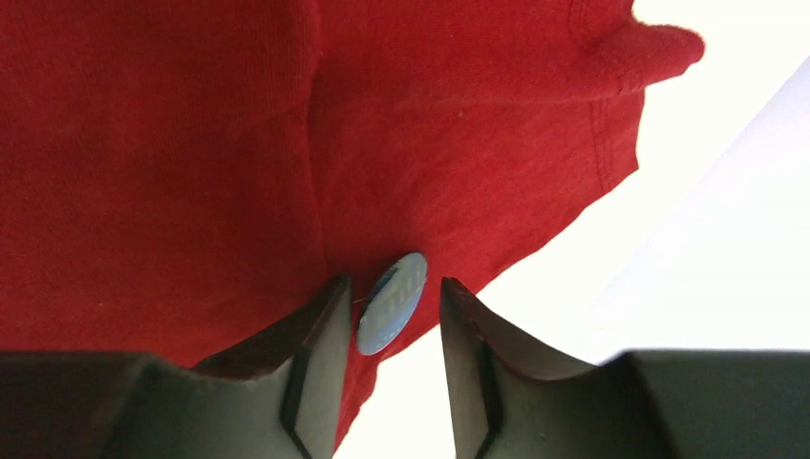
> Is the dark-red soft-cloth short-sleeved garment near (254,145) placed to the left of the hand? (yes/no)
yes
> Given that the small blue oval disc near (397,289) won't move, must the dark-red soft-cloth short-sleeved garment near (254,145) go left or right to reach it?
right
> The dark-red soft-cloth short-sleeved garment near (254,145) doesn't move, so does the small blue oval disc near (397,289) have to travel farther from the camera or closer to the camera to get to it?
closer
> relative to the dark-red soft-cloth short-sleeved garment near (254,145), is the small blue oval disc near (397,289) down or up in the photo
down
